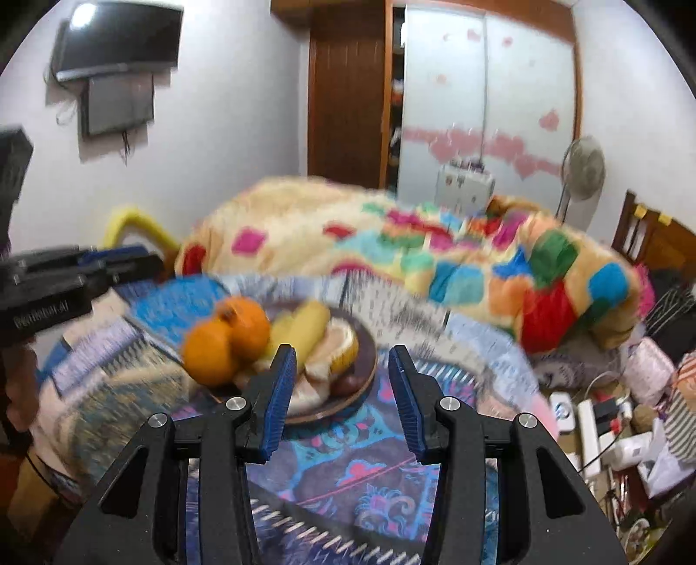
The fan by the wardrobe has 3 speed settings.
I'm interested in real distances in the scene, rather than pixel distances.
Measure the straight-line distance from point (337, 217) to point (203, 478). 76.5cm
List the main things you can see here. Grippers, fruit dish, bed, colorful blanket, wall screen, wardrobe, fan
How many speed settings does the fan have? The fan has 3 speed settings.
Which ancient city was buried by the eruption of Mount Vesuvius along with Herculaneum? Pompeii
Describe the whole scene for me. A gripper with two black and blue fingers points toward a bed covered in patchwork fabric, where a round dish of fruit is sitting. A colorful, bunched-up blanket lies behind the dish, and another robotic gripper is partly visible on the left. In the background are a wall-mounted screen, a white wardrobe with pink hearts and a fan.
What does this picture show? It shows a gripper facing a dish of fruit on a patchwork-covered bed in a cluttered bedroom.
